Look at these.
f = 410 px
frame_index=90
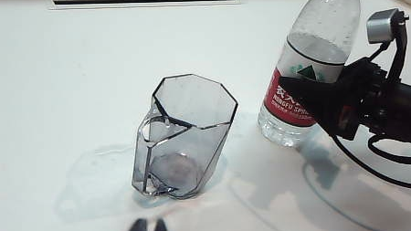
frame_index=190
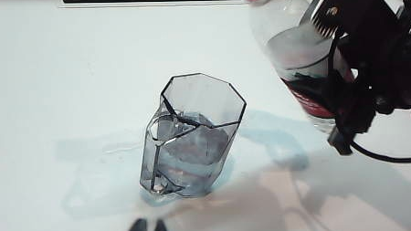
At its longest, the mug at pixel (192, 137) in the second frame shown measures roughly 12.3 centimeters.
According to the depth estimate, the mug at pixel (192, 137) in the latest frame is 35.4 centimeters from the camera.
